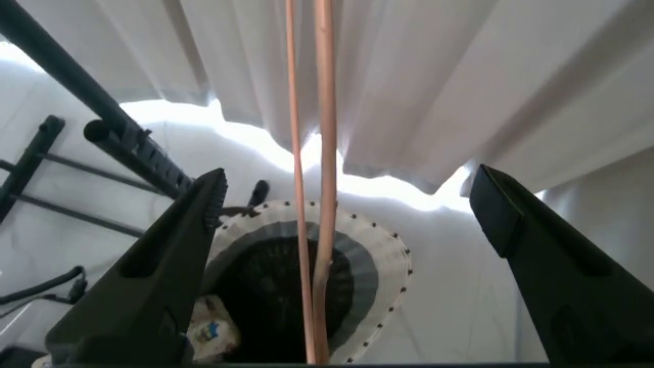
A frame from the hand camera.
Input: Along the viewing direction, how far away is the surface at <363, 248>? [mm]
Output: 746 millimetres
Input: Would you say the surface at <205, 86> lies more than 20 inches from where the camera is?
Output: yes
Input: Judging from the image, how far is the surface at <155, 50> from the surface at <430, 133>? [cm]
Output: 71.7 centimetres
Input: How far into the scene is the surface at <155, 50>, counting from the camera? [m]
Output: 0.836 metres
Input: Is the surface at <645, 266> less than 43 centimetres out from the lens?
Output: no
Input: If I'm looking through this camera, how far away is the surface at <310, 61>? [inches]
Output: 27.0 inches
